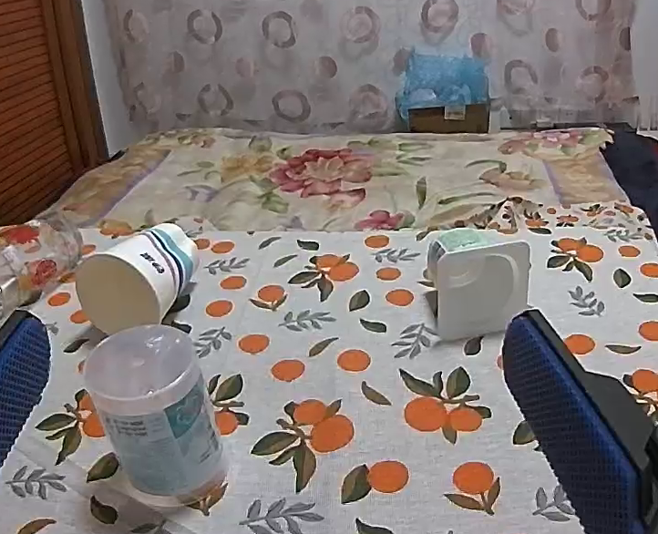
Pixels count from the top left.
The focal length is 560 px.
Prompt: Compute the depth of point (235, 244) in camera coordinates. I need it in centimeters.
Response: 50.3

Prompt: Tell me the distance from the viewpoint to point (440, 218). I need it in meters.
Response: 1.110

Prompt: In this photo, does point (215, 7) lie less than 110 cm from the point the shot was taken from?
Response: No.

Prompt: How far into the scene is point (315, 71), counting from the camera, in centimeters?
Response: 216.9

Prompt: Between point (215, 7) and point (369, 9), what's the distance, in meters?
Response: 0.637

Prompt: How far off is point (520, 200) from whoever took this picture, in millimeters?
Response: 1045

